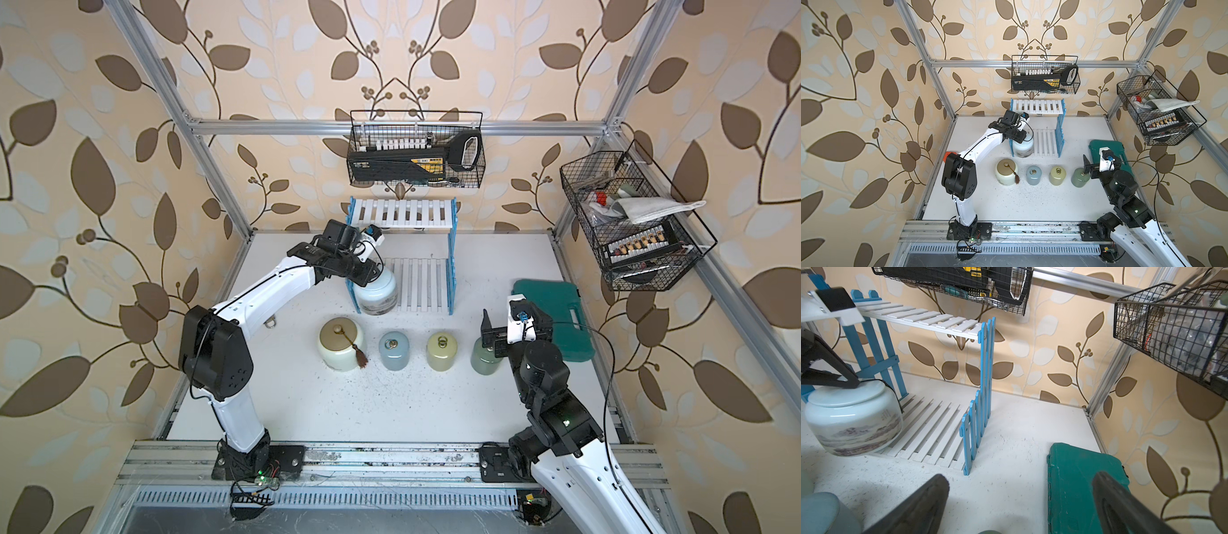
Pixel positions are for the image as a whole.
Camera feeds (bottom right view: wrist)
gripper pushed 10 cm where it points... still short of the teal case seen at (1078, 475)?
yep

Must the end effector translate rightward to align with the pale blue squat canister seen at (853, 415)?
nope

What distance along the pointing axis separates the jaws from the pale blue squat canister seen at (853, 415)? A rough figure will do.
15 cm

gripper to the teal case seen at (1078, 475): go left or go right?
right

